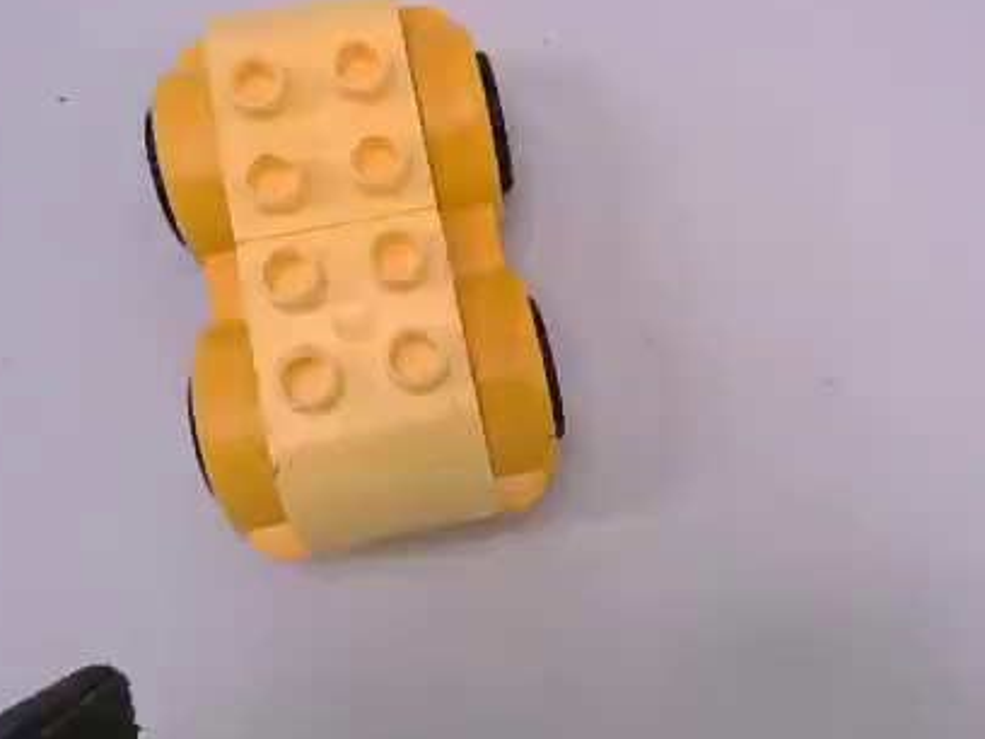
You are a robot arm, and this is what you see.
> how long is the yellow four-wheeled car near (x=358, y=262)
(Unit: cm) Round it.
9
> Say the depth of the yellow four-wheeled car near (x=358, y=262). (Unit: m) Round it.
0.15
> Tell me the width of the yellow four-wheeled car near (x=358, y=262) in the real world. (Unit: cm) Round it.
5
